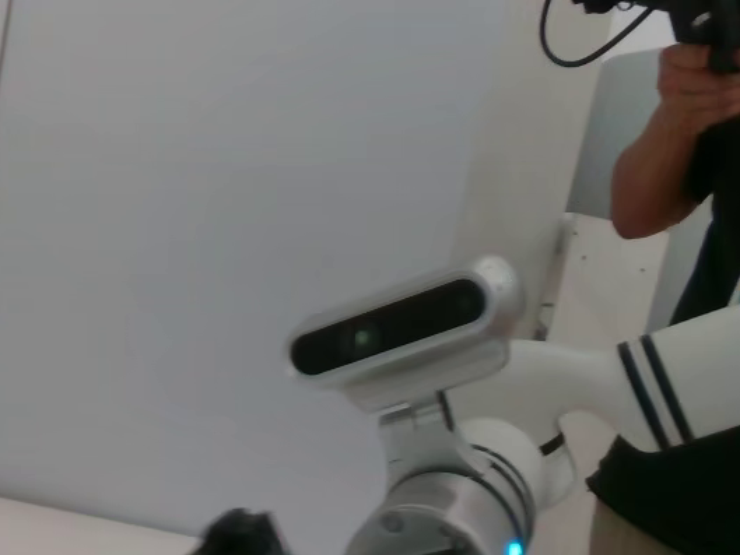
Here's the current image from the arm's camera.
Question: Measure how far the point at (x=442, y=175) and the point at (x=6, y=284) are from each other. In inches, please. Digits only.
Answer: 14.3

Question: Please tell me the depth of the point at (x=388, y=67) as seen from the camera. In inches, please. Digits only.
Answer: 26.4

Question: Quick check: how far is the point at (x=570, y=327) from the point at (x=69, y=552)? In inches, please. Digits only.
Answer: 36.3

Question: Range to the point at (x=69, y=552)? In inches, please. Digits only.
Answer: 25.3

